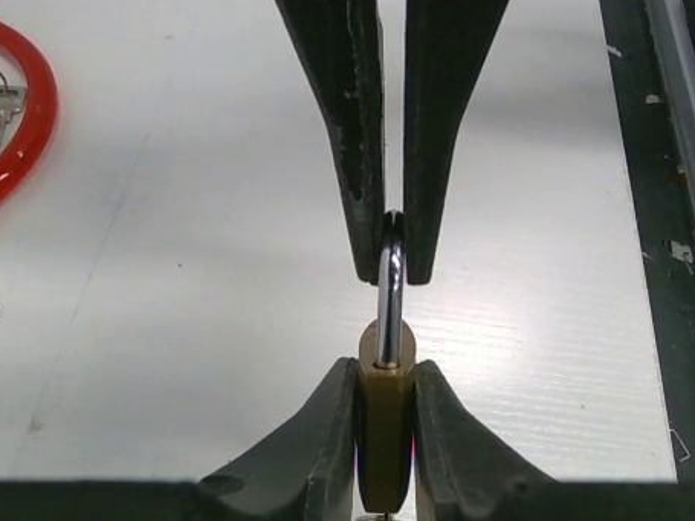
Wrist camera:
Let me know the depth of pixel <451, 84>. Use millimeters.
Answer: 93
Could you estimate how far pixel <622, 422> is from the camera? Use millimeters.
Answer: 219
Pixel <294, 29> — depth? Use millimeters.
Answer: 91
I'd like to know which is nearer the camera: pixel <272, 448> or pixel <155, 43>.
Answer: pixel <272, 448>
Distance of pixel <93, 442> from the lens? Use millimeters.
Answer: 214
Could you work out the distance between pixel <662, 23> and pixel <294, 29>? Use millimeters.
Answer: 370
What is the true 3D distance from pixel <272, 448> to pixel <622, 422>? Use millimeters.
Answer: 179
